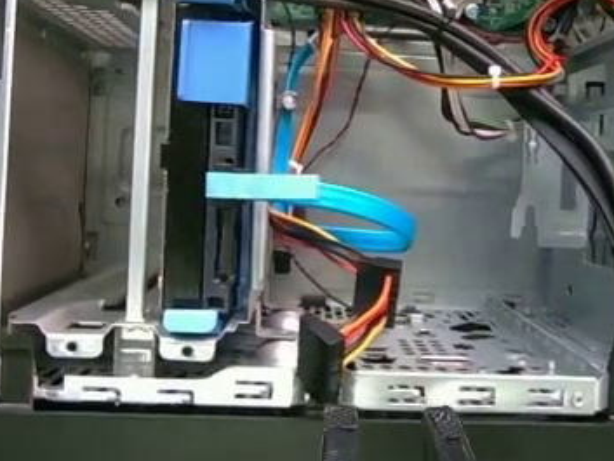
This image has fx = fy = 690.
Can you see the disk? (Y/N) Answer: Y.
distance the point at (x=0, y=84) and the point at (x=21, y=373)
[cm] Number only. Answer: 8.6
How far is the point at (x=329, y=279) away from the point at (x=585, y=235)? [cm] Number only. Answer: 13.6
